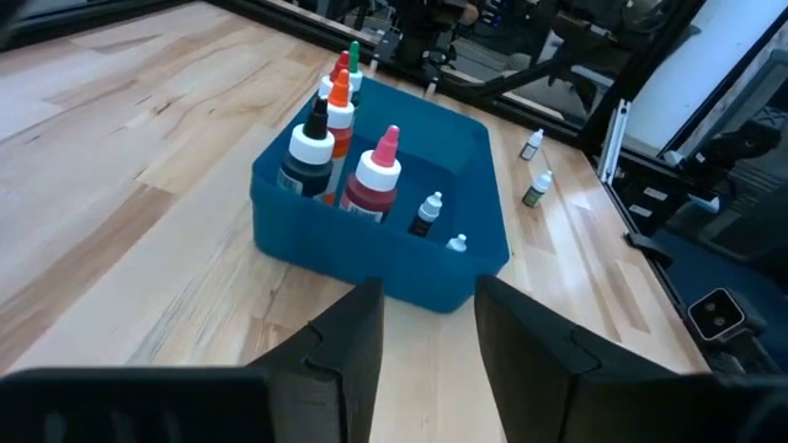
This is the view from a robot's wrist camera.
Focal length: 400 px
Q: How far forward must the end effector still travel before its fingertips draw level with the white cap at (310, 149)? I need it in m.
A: Estimated 0.157 metres.
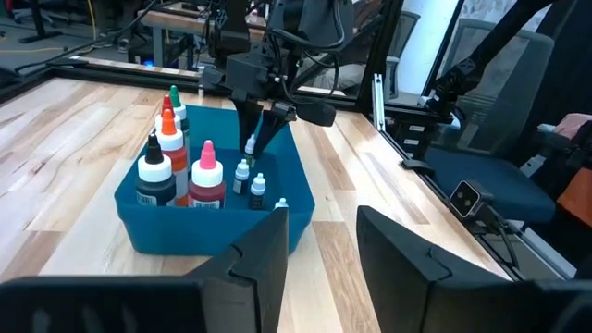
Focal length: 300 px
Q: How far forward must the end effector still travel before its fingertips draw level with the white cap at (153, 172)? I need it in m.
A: Estimated 0.148 metres.
